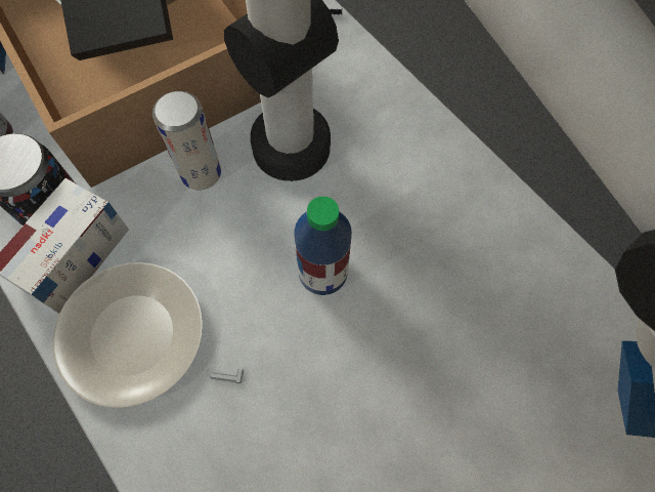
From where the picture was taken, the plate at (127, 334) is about 64 centimetres away.
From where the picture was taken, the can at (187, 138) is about 61 centimetres away.
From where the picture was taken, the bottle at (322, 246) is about 55 centimetres away.
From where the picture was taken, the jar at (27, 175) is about 61 centimetres away.
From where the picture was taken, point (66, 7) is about 70 centimetres away.
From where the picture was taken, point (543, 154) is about 168 centimetres away.
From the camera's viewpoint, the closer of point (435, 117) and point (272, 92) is point (272, 92).
